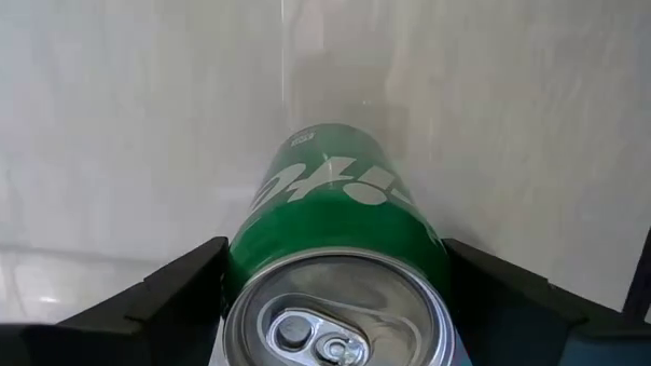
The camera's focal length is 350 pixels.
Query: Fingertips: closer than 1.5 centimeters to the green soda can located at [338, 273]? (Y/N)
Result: N
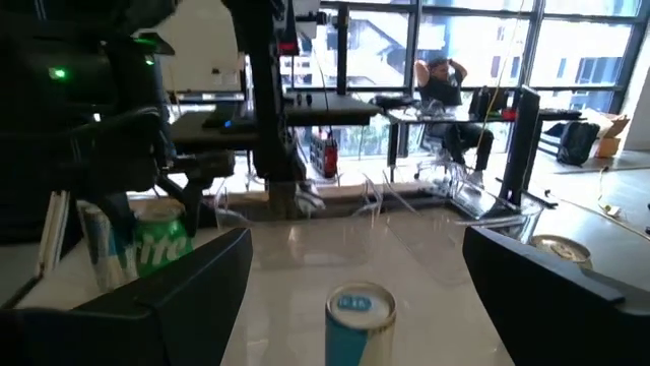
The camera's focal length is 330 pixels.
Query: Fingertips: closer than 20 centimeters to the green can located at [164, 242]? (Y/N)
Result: N
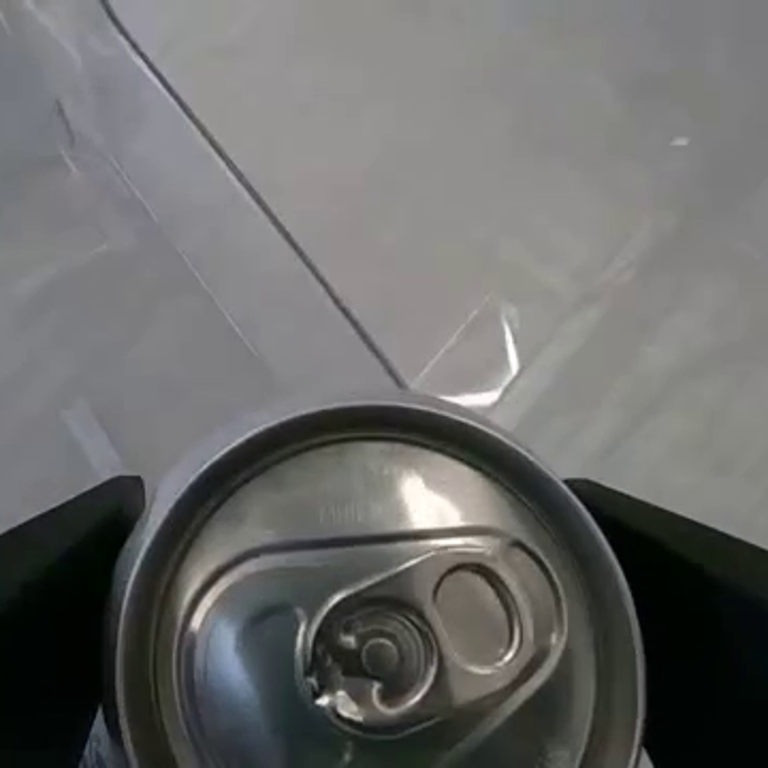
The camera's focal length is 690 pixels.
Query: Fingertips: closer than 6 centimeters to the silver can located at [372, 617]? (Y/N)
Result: Y
